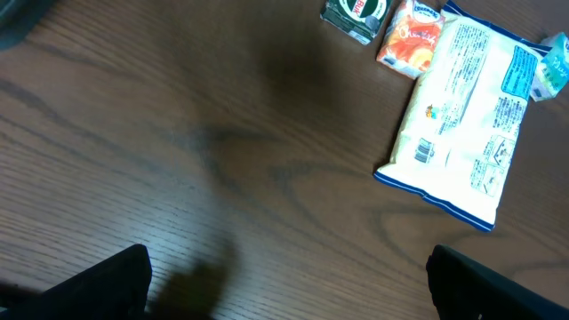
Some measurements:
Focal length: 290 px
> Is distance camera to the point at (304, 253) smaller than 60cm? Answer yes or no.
yes
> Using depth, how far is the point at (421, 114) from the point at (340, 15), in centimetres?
13.1cm
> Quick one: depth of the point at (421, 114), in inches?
11.8in
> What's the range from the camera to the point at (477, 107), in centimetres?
29.9cm
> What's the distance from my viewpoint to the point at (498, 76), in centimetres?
30.3cm
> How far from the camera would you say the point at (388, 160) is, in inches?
12.6in
